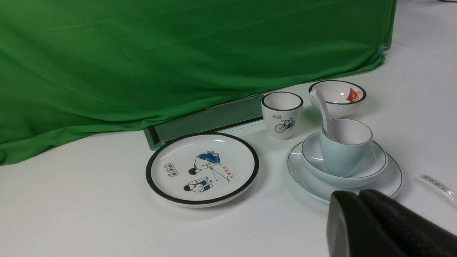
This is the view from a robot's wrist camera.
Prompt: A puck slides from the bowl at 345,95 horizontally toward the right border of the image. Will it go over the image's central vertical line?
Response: No

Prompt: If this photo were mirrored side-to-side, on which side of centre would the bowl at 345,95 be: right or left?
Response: Left

